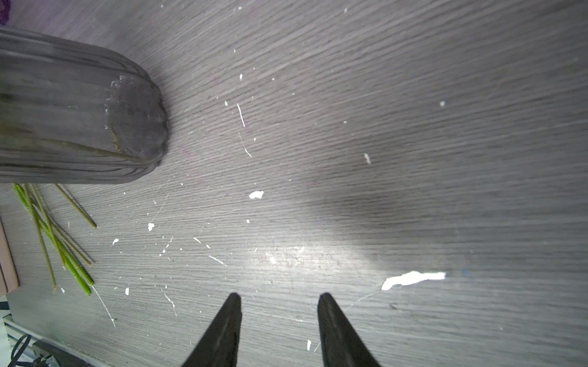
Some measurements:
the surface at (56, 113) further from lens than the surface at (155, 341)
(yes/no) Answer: no
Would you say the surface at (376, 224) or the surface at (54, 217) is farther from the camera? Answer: Checking the surface at (376, 224) against the surface at (54, 217), the farther from the camera turns out to be the surface at (54, 217).
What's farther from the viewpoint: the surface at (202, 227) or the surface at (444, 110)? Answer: In this photo, of the surface at (202, 227) and the surface at (444, 110), the more distant one is the surface at (202, 227).
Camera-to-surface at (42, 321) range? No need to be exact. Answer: From where the picture was taken, the surface at (42, 321) is about 43 cm away.
